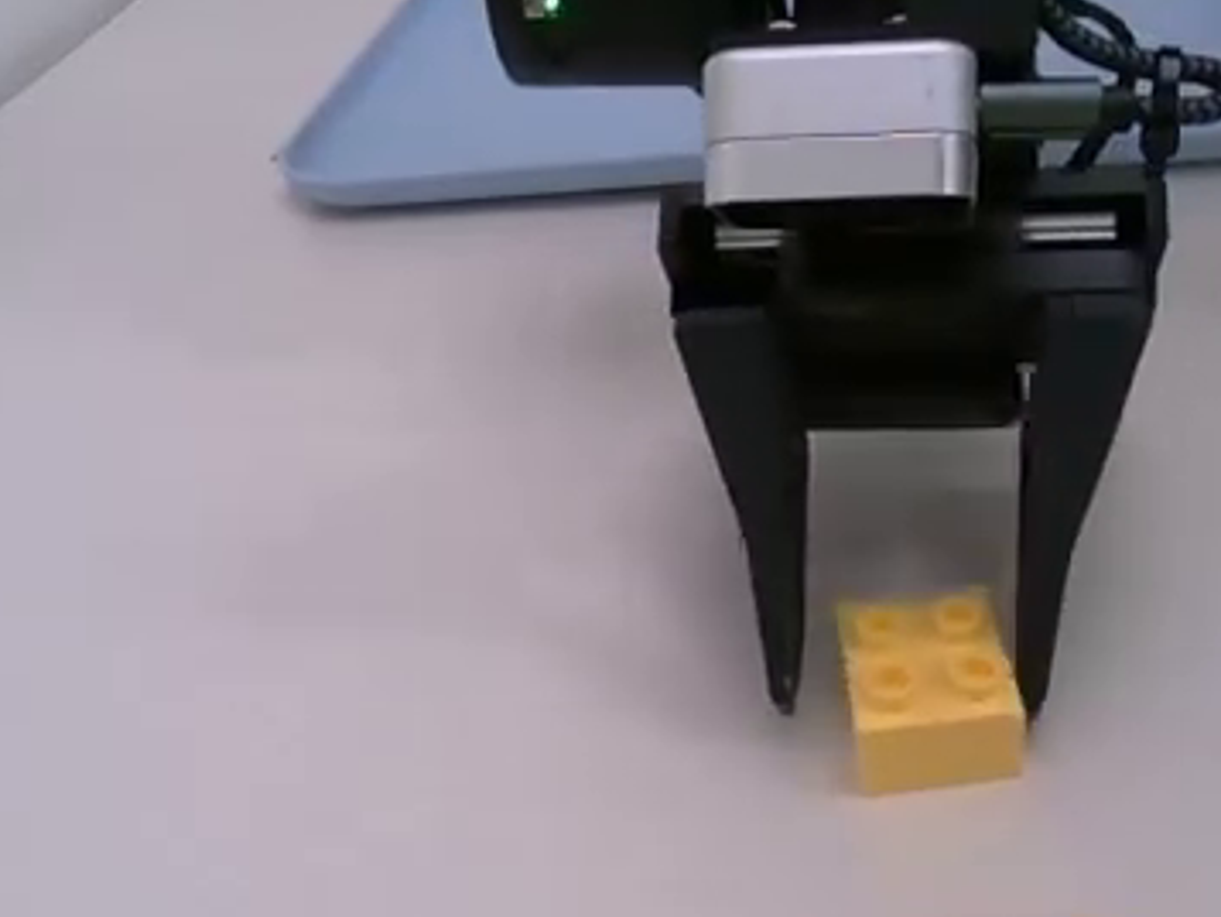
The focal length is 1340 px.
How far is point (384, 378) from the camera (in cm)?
39.8
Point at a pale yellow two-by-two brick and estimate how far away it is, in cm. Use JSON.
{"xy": [935, 709], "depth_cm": 25.5}
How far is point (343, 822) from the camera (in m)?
0.27
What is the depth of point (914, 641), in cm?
26.9
